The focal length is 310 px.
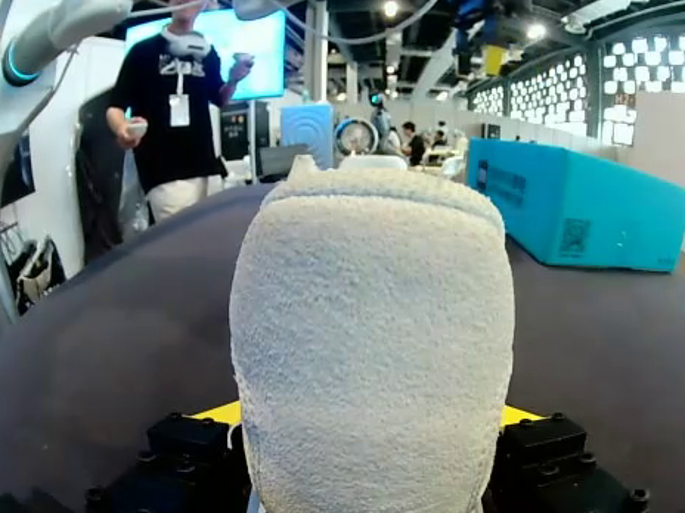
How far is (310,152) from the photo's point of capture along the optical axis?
9.880 ft

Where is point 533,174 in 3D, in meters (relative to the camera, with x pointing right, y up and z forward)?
(0.238, 0.110, 0.331)

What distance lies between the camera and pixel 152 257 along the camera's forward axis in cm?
37.7

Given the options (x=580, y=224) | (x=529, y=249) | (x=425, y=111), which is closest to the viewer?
(x=580, y=224)

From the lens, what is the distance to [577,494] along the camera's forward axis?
0.035 meters

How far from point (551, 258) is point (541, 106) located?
7.978 m

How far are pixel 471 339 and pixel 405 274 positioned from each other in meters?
0.019

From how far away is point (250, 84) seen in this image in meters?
1.614

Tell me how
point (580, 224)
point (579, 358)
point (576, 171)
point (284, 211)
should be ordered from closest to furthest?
1. point (284, 211)
2. point (579, 358)
3. point (576, 171)
4. point (580, 224)

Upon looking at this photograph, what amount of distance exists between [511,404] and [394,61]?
27.152 feet

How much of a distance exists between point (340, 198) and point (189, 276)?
29.9 cm

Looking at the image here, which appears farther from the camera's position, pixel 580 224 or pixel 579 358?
pixel 580 224

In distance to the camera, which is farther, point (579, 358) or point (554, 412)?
point (579, 358)

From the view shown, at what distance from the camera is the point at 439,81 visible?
21.950 ft

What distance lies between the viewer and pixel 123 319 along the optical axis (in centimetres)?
23.1

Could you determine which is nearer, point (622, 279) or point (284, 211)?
point (284, 211)

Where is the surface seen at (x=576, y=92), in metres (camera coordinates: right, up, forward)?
(5.087, 3.923, 4.794)

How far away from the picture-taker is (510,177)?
0.401m

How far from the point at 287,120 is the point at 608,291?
3080mm

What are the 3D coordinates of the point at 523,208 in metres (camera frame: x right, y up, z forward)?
(0.240, 0.070, 0.363)

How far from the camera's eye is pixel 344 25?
570.2 cm

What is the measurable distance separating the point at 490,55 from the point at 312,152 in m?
2.892

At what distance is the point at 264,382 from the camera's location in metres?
0.060
